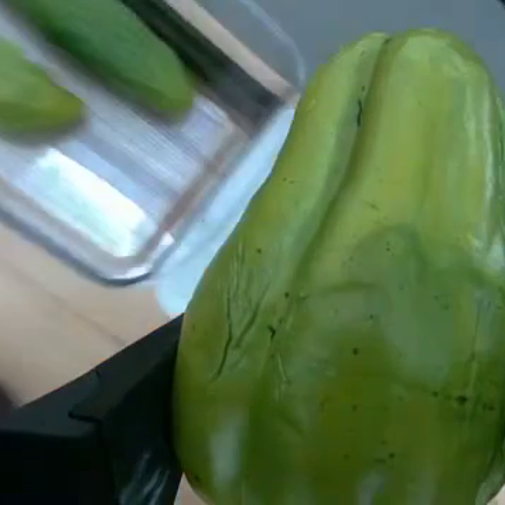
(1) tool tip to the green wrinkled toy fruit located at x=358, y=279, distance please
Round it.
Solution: 4 centimetres
